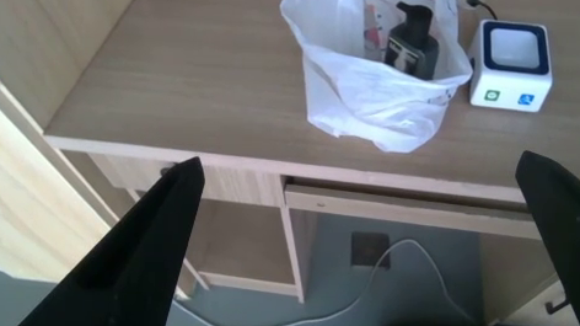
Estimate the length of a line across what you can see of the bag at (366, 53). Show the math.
True size ≈ 20.6 cm
Edges: (303, 67), (457, 35)
Apparent size = sqrt((457 - 303)^2 + (67 - 35)^2) = 157 px
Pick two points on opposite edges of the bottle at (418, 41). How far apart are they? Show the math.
True size ≈ 5.8 cm
Edges: (390, 36), (438, 45)
Apparent size = sqrt((438 - 390)^2 + (45 - 36)^2) = 49 px
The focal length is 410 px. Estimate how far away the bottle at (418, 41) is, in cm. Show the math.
Depth = focal length * true size / apparent size = 410 * 5.8 / 49 = 48.5 cm
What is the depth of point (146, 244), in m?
0.093
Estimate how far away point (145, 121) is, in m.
0.547
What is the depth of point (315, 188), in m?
0.594
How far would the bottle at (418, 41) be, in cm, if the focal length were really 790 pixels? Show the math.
Depth = focal length * true size / apparent size = 790 * 5.8 / 49 = 93.5 cm
